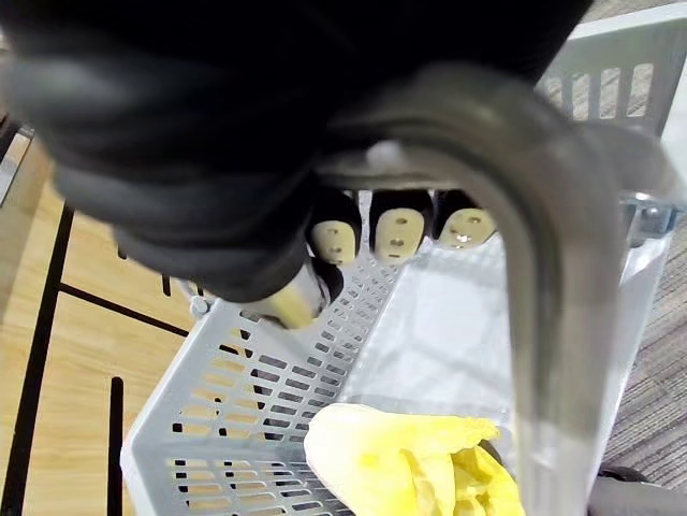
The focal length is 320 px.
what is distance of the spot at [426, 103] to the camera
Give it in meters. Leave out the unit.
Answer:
0.054
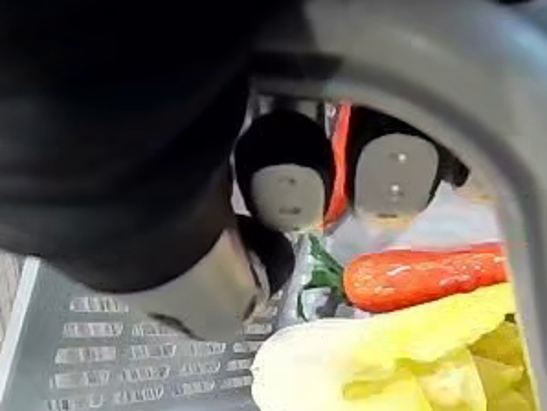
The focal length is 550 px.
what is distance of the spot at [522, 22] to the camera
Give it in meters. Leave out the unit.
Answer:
0.056
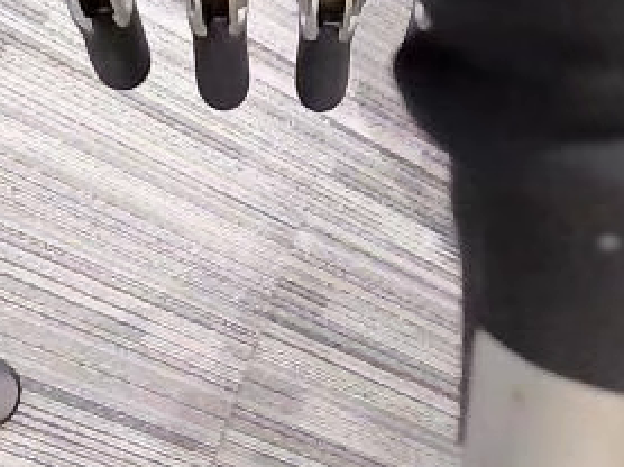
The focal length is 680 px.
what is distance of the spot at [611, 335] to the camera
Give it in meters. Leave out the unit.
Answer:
0.062
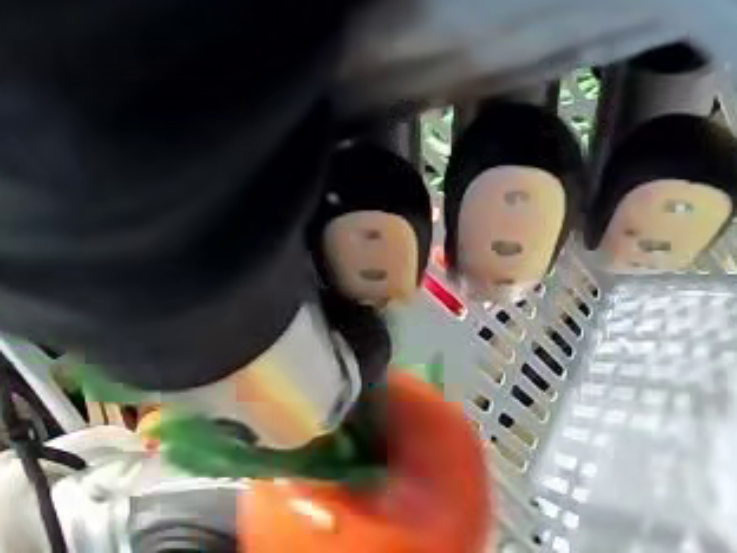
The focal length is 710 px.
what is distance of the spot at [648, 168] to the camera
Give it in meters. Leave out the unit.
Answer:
0.087
